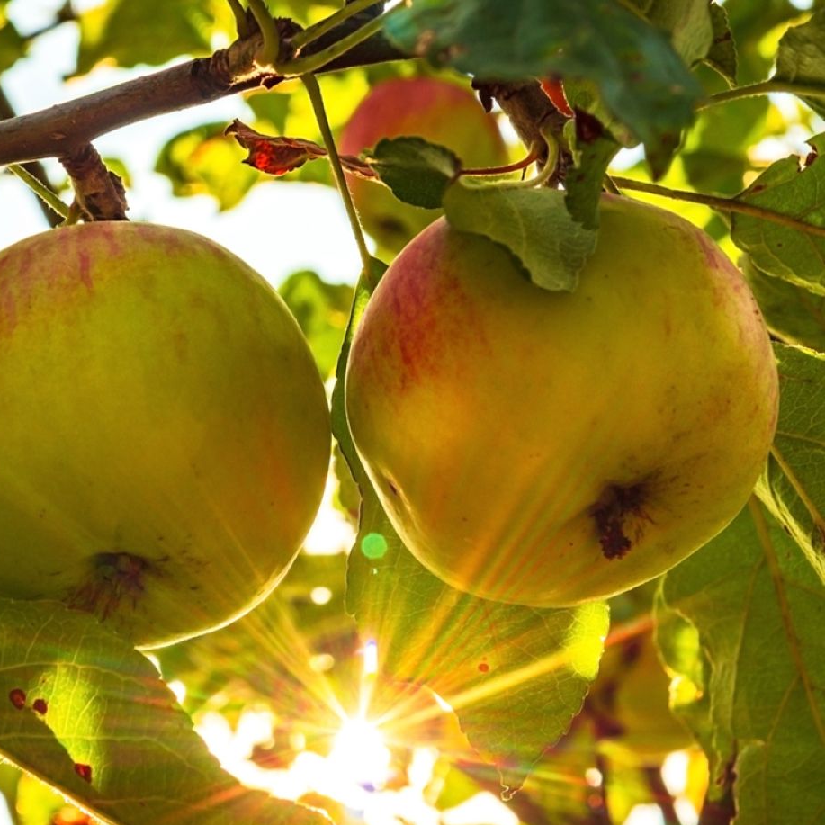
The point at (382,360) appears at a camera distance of 0.32 m.
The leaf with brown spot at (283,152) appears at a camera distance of 0.37 m.
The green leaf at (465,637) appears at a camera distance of 0.39 m.
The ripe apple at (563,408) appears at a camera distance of 0.30 m.
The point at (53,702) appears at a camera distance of 0.33 m.
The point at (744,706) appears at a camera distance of 0.43 m.
